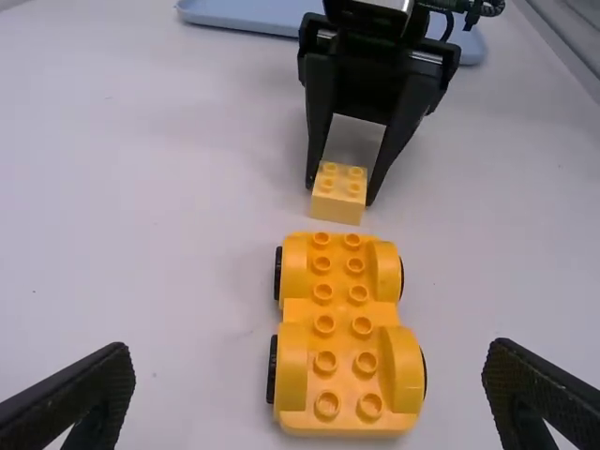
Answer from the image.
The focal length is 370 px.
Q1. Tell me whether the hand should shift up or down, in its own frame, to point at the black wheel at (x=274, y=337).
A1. down

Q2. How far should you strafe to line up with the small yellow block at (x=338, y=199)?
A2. right: 18 mm

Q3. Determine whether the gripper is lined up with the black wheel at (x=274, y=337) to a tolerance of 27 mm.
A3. no

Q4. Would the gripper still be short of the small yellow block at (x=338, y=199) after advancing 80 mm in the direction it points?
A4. yes

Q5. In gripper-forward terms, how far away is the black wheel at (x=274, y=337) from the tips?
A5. 45 mm

